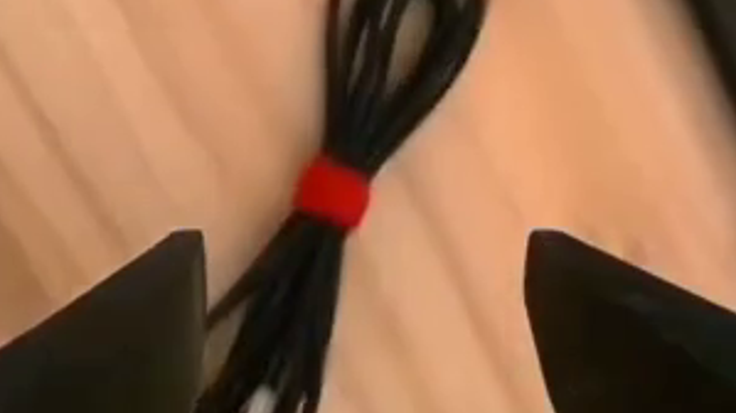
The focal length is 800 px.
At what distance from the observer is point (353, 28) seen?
0.26 meters

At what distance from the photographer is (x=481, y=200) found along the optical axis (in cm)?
28.8

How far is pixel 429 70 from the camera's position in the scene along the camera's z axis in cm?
26.6

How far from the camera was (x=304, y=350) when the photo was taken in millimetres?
253

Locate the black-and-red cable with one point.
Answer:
[345, 195]

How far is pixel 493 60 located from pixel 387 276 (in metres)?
0.09

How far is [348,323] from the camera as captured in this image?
0.27 metres

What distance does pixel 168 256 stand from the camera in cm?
9.4

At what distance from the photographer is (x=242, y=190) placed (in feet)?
0.84

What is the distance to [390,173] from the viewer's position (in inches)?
10.78

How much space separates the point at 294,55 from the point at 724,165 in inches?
7.15

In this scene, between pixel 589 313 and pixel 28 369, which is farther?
pixel 589 313

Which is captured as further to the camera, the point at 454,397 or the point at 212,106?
the point at 454,397

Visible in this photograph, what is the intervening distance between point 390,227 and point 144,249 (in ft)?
0.27

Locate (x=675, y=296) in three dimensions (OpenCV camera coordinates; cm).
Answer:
(3.3, 0.9, 9.0)

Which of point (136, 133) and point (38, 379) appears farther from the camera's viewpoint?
point (136, 133)

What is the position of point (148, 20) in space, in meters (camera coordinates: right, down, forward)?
(-0.068, -0.057, 0.238)
